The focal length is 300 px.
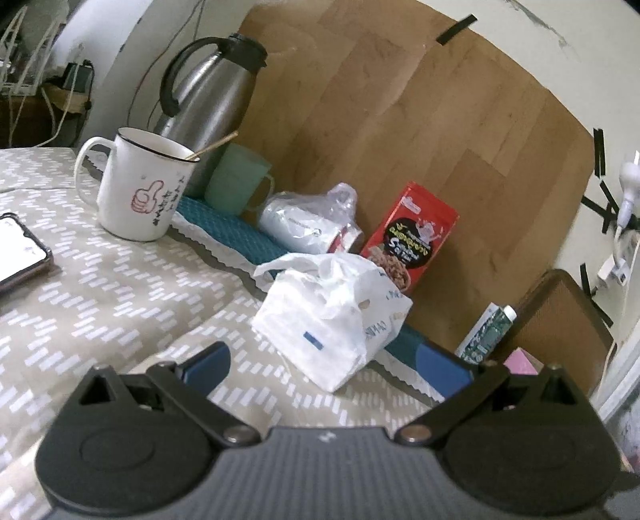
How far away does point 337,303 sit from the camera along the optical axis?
0.197m

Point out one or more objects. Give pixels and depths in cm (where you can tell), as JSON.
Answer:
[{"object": "phone", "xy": [16, 251]}, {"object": "steel thermos", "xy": [216, 91], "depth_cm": 34.2}, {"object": "green cup", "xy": [240, 179], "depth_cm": 42.5}, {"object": "green tube", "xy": [488, 332], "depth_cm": 43.4}, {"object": "thumbs-up", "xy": [141, 203], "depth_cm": 20.3}, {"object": "bagged roll", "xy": [312, 223], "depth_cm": 41.8}]

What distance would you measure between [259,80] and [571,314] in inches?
29.28

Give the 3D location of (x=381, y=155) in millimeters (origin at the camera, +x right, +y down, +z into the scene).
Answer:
(88, -196, 456)

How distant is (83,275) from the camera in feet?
0.477

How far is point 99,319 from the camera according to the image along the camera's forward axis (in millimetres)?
130

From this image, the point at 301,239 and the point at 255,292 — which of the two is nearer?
the point at 255,292

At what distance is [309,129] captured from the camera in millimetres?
462

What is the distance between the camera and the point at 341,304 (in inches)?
7.74

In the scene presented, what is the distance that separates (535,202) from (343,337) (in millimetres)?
458

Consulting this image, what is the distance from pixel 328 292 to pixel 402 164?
0.342 meters

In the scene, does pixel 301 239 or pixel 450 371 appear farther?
pixel 301 239

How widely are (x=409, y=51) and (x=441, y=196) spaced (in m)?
0.269

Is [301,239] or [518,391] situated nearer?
[518,391]

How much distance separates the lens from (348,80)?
427mm

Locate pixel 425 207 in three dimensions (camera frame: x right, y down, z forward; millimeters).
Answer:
(126, -88, 363)

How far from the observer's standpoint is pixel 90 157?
0.289 meters

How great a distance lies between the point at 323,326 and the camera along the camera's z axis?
7.81 inches
